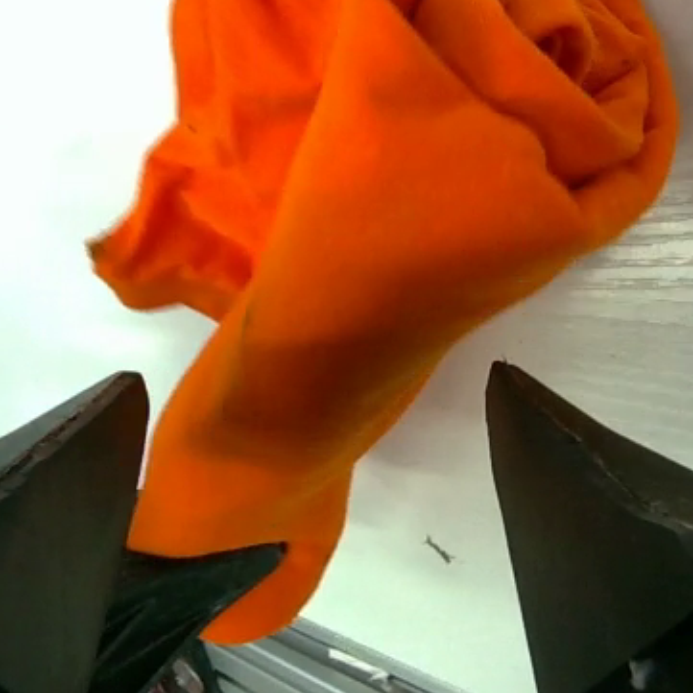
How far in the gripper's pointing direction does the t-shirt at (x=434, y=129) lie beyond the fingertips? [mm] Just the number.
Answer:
13
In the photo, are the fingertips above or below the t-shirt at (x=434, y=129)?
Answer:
below
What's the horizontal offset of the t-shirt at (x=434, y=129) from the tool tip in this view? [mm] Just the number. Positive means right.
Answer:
20
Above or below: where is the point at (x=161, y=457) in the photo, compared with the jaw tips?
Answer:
below
